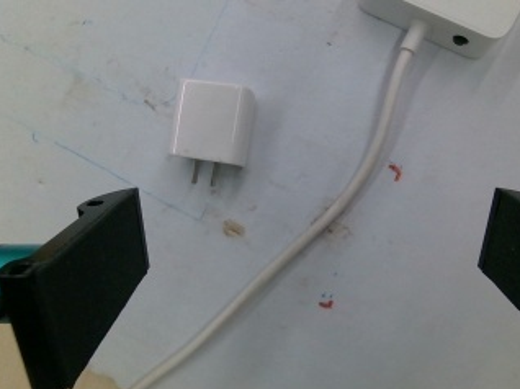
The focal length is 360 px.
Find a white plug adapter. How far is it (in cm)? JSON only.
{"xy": [215, 110], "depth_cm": 21.8}
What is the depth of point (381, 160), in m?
0.23
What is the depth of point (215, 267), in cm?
24.4
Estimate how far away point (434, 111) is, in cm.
22.1
